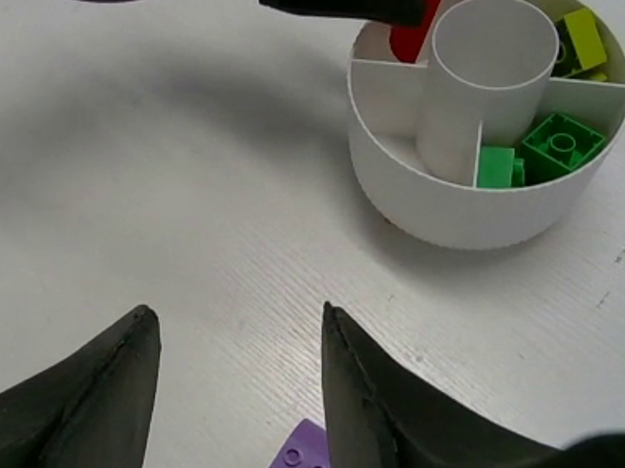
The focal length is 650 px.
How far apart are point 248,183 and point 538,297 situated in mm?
199

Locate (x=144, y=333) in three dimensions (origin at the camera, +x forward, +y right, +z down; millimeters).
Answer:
(131, -35, 21)

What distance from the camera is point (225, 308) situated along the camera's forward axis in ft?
1.322

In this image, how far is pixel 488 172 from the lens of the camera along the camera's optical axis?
346mm

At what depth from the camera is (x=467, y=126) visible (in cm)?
34.8

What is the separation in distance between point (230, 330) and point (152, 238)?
0.283ft

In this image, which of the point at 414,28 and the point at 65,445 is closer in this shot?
the point at 65,445

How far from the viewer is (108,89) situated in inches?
19.25

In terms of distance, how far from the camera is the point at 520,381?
373 mm

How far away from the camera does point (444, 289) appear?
1.315 feet

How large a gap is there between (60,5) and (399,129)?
0.322m

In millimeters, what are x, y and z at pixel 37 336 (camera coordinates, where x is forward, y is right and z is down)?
(401, -177, 66)

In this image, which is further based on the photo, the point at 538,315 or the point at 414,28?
the point at 538,315

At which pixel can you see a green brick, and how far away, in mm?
(561, 142), 367 mm

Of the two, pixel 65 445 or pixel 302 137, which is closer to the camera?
pixel 65 445

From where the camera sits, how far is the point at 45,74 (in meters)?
0.500

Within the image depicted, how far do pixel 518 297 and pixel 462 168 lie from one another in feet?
0.289

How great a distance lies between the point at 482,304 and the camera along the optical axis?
39.5 cm
